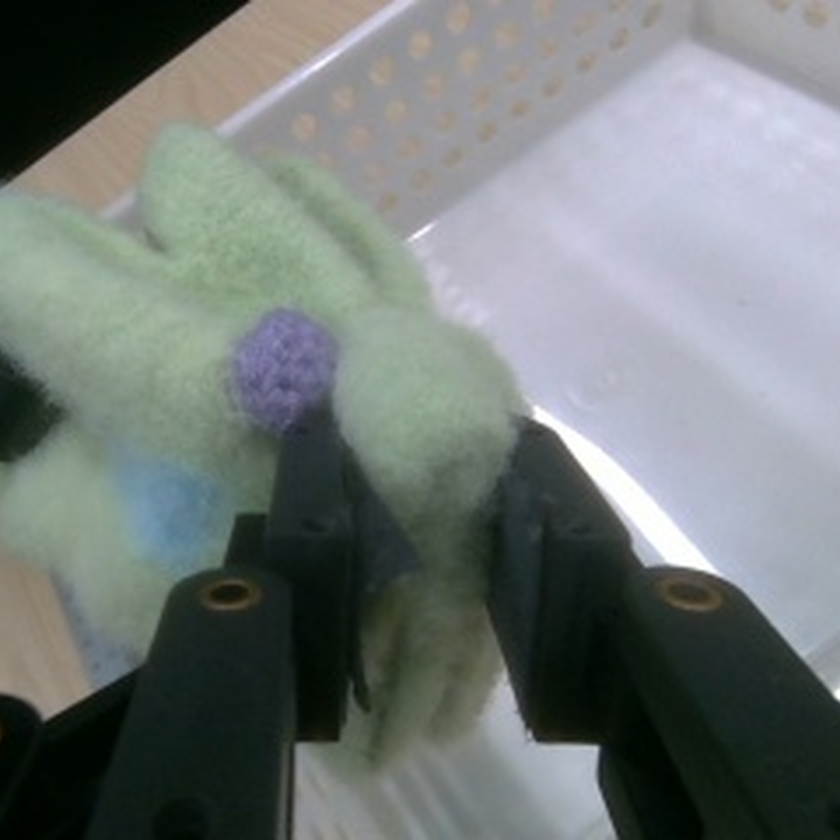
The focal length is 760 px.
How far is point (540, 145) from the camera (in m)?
0.29
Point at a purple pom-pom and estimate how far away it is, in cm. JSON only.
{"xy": [285, 365], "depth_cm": 8.9}
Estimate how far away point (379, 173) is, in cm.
26.9
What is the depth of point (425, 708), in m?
0.10
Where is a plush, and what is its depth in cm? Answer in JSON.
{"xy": [204, 323], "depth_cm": 9.3}
